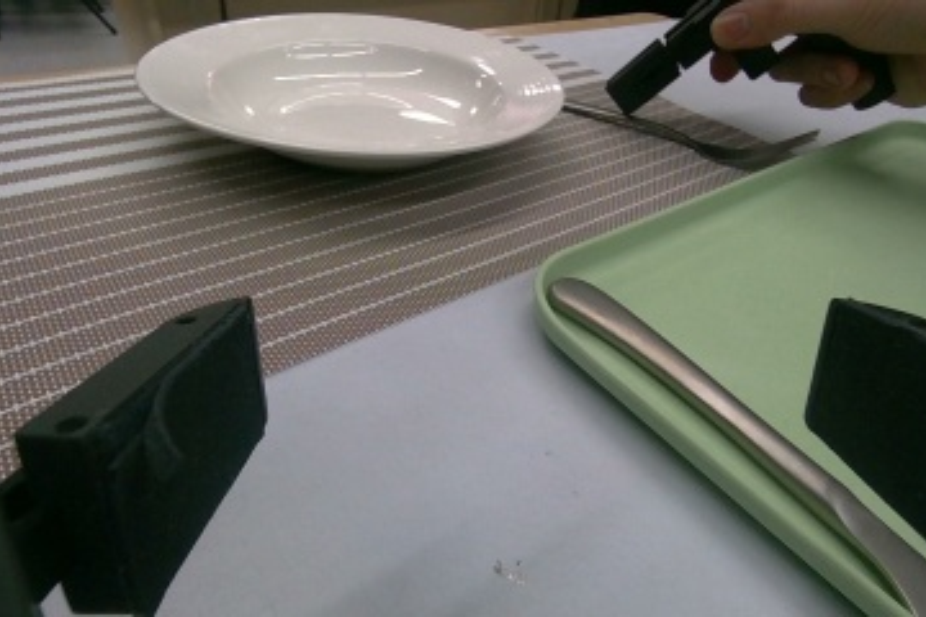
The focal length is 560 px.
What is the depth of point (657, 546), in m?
0.142
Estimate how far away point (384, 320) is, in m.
0.197
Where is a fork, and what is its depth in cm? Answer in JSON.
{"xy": [726, 152], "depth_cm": 34.0}
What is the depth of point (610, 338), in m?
0.189
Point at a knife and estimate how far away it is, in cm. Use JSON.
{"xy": [718, 402], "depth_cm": 16.9}
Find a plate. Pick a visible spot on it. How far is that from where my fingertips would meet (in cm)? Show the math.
Where the fingertips would meet: at (523, 345), depth ≈ 11.4 cm
Plate: at (351, 83), depth ≈ 34.2 cm
Forward = object depth - fingertip depth = 34.2 - 11.4 = 22.8 cm
Right of the fingertips ≈ -8.6 cm
Down from the fingertips ≈ -14.6 cm
Distance = √(forward² + right² + down²) = √(22.8² + (-8.6)² + (-14.6)²) = 28.4 cm
